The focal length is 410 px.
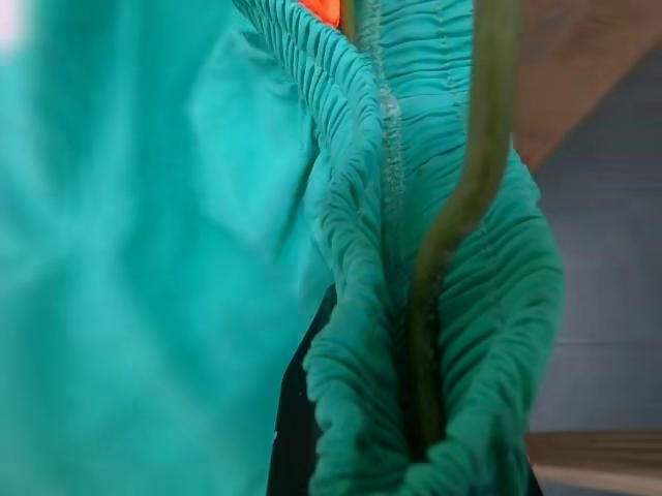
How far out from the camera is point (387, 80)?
0.311ft

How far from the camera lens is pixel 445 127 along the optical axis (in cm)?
8.9

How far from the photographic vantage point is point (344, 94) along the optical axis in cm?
9.5

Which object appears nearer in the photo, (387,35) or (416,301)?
(416,301)

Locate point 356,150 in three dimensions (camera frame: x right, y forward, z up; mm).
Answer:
(6, 81, 20)

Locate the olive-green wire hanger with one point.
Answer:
(465,186)

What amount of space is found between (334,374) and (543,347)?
1.41 inches

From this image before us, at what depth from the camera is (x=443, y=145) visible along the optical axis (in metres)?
0.087

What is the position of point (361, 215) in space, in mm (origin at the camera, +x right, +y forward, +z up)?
(6, 72, 6)

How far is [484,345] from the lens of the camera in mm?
67

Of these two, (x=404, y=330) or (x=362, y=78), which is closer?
(x=404, y=330)

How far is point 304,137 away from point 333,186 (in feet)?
0.143

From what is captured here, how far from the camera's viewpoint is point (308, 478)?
63mm

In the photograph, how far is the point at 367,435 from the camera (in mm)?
64

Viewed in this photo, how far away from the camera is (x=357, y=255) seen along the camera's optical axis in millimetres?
64

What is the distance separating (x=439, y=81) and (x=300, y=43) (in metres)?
0.036

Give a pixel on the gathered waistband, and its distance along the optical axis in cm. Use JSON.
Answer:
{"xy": [486, 308], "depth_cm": 6.6}

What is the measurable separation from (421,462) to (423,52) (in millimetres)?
88
